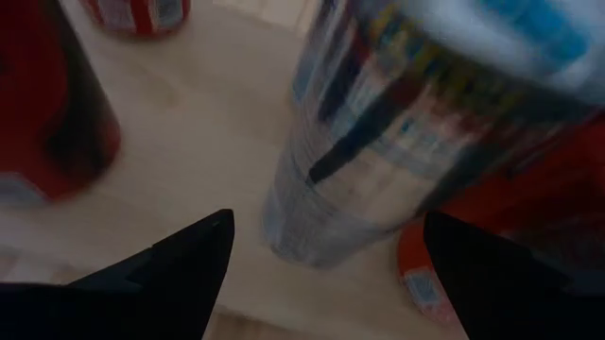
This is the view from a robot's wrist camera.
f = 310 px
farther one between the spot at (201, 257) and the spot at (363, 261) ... spot at (363, 261)
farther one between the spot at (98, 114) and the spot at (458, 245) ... spot at (98, 114)
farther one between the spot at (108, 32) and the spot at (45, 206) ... spot at (108, 32)
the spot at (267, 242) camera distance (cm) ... 16.4
